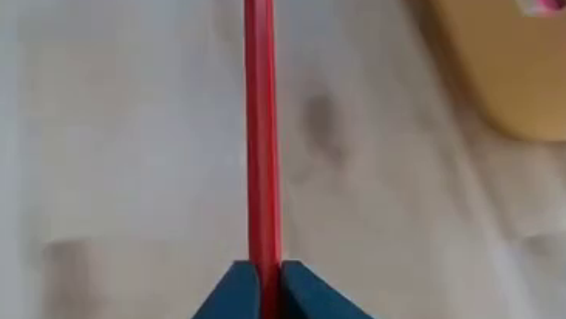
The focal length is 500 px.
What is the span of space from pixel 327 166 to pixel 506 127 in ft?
0.302

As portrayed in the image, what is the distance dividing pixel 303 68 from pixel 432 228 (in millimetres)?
84

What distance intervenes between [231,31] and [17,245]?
124mm

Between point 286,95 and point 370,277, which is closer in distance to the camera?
point 370,277

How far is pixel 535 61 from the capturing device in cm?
21.0

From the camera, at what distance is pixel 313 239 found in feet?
0.598

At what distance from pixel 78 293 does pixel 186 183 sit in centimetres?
5.3

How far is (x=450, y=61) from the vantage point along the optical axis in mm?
252

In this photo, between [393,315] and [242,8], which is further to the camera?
[242,8]

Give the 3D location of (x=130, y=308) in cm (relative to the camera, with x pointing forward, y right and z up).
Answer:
(15.0, -4.8, -4.7)

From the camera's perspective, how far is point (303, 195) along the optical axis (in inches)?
7.48

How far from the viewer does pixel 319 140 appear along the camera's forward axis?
20.5 cm

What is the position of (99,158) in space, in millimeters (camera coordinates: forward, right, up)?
(171, -65, 0)

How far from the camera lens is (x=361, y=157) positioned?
20.7cm

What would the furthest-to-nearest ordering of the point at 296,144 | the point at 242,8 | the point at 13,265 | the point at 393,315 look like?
the point at 242,8
the point at 296,144
the point at 393,315
the point at 13,265

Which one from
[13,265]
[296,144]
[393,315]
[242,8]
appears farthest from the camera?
[242,8]

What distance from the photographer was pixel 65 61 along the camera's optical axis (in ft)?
0.609

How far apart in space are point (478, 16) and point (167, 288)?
17.5 centimetres

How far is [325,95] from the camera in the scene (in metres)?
0.217

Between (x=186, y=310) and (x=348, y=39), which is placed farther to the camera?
(x=348, y=39)

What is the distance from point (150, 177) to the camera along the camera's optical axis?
0.570ft

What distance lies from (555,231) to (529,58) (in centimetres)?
7.2

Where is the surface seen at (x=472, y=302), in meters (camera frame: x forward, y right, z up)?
(0.190, 0.069, -0.053)
